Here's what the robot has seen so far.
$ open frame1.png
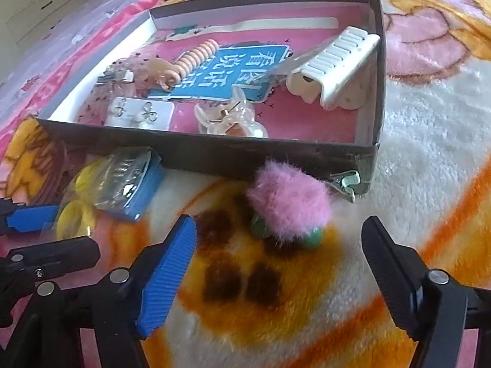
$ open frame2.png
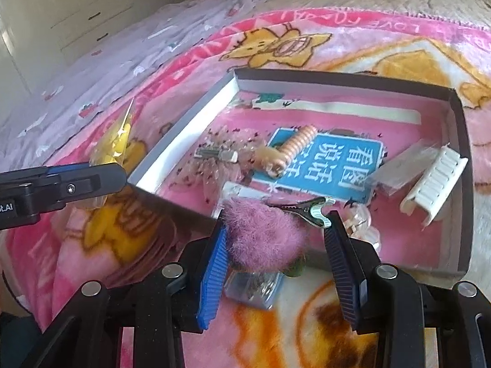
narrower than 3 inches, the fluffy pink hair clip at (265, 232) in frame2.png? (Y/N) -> Y
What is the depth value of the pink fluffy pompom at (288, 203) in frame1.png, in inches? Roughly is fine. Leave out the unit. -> 5
